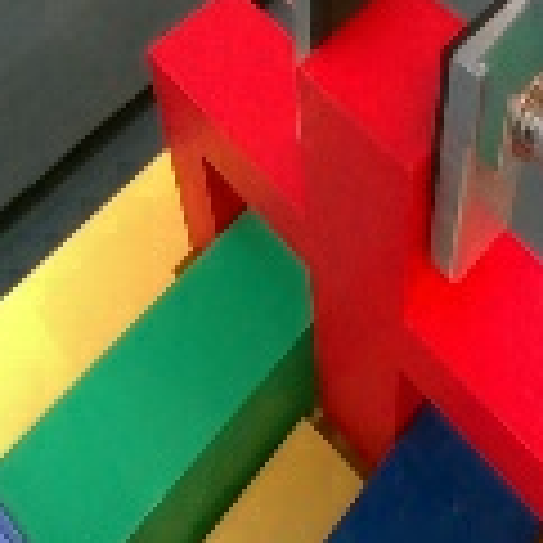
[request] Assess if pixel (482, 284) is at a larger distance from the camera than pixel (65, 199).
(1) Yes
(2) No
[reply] (2) No
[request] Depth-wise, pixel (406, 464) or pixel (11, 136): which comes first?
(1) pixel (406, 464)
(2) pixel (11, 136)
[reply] (1) pixel (406, 464)
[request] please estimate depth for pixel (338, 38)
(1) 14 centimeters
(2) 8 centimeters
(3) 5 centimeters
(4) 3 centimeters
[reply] (1) 14 centimeters
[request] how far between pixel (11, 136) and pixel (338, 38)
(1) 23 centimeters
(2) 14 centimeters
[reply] (1) 23 centimeters
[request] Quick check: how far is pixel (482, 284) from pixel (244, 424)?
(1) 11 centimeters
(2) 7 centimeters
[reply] (2) 7 centimeters
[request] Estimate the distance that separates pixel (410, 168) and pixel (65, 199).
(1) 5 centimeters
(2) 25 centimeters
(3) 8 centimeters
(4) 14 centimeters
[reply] (2) 25 centimeters
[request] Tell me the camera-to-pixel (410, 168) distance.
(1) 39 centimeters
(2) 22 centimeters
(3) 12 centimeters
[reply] (3) 12 centimeters
